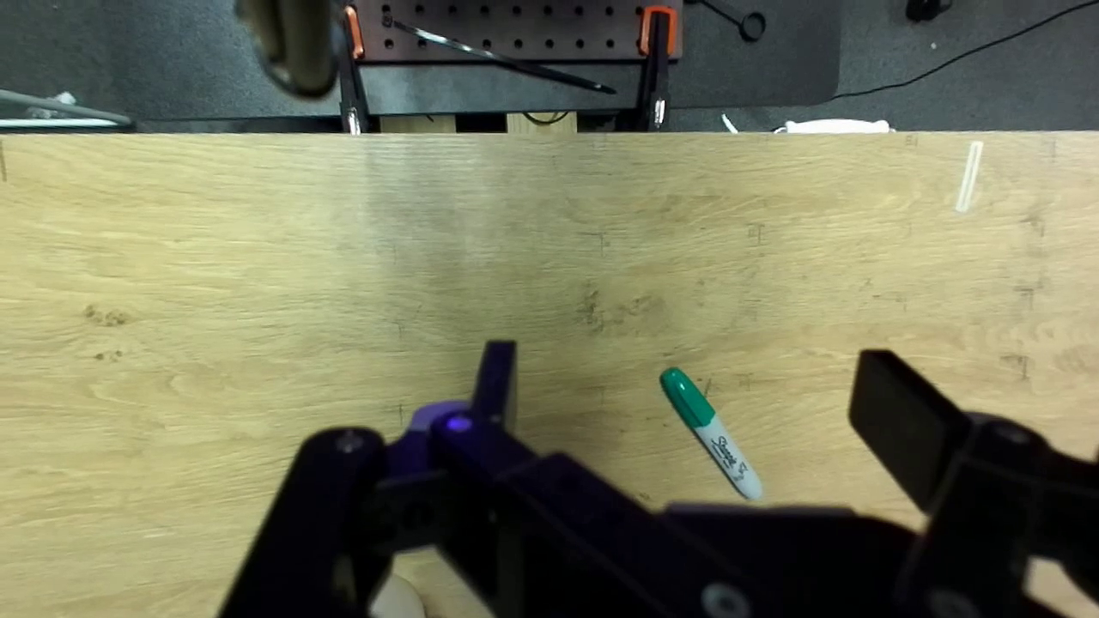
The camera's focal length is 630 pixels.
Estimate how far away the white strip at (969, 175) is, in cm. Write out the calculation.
Physical size ≈ 5.8 cm
Edges: (961, 212), (977, 141)
Size in the image = √((977 − 961)² + (212 − 141)²) = 73 px
Depth = focal length × physical size / size in the image = 630 × 5.8 / 73 = 50.1 cm
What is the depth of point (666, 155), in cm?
46.9
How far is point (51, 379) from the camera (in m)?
0.42
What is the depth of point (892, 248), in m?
0.52
